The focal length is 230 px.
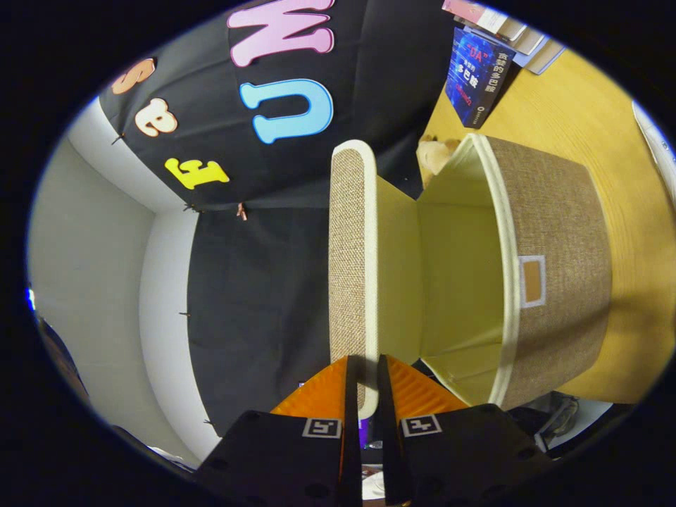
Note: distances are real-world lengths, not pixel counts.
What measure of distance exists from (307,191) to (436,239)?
103.2 centimetres

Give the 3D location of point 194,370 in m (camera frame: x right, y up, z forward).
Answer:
(-0.921, -0.797, 1.042)

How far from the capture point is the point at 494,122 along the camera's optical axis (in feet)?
0.944

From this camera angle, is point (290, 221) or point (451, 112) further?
point (290, 221)

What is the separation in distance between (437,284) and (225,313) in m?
1.183

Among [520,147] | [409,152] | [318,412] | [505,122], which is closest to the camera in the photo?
[318,412]

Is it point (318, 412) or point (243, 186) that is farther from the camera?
point (243, 186)

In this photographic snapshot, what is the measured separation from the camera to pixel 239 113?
63.9 centimetres

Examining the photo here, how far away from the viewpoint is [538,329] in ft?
0.339

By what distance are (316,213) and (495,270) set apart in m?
1.071

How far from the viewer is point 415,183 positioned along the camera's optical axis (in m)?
1.014

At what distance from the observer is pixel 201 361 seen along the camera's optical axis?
105.6 centimetres

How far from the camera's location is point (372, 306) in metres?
0.137

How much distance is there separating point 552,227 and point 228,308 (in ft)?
4.390

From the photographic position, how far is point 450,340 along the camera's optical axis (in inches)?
10.97

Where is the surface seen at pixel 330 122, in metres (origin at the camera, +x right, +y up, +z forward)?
(-0.044, 0.552, 0.721)

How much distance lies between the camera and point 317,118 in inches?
27.58

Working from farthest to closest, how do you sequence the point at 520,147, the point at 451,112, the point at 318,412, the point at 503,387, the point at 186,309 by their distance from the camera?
the point at 186,309
the point at 451,112
the point at 520,147
the point at 503,387
the point at 318,412

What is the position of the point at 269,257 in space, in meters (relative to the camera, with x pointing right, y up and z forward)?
(-0.375, -0.021, 1.220)

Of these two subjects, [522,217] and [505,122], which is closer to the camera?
[522,217]

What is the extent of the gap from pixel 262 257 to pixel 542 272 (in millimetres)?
1245

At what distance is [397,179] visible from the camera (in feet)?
3.455

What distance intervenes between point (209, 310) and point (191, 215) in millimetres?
780
